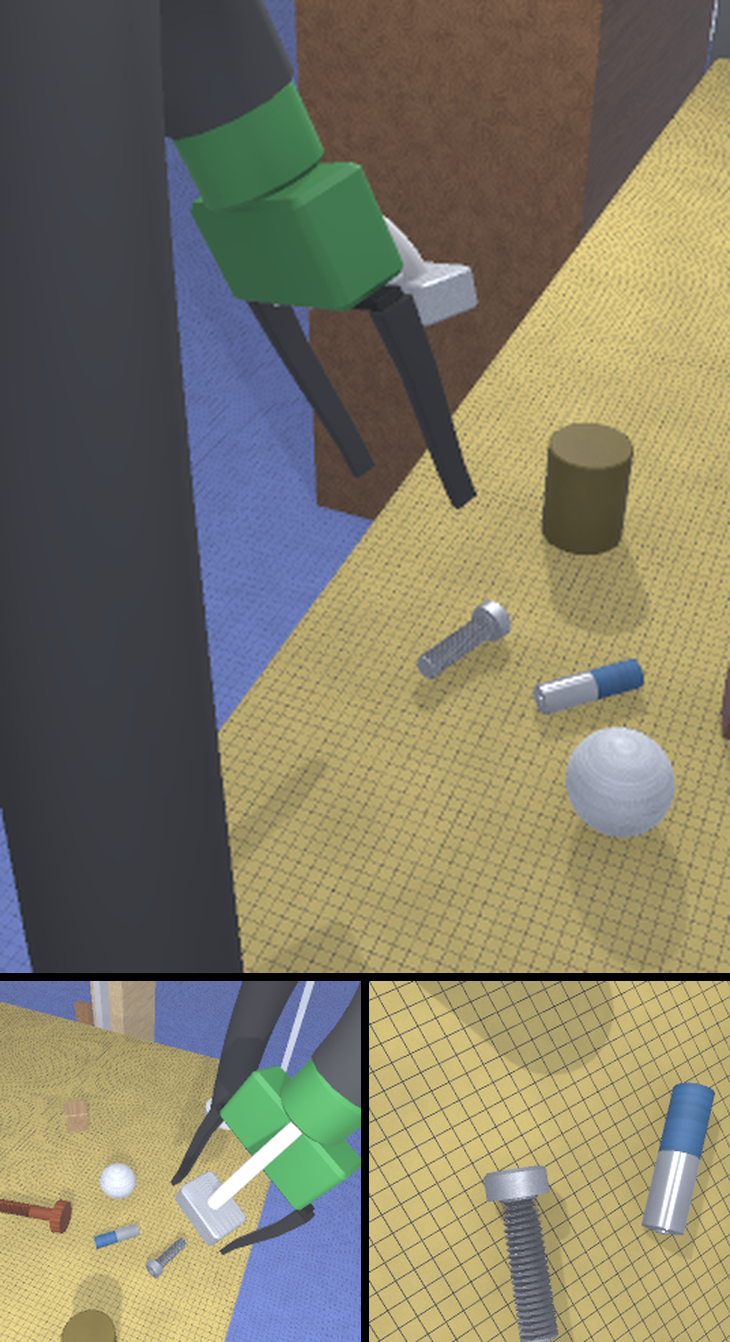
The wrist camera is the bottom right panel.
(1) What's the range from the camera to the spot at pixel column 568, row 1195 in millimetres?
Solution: ~223 millimetres
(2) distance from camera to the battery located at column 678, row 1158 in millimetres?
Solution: ~225 millimetres
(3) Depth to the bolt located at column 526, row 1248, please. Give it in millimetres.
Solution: ~196 millimetres
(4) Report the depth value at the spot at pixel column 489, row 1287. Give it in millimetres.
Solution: ~207 millimetres
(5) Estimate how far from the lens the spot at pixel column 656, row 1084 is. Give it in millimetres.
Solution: ~244 millimetres
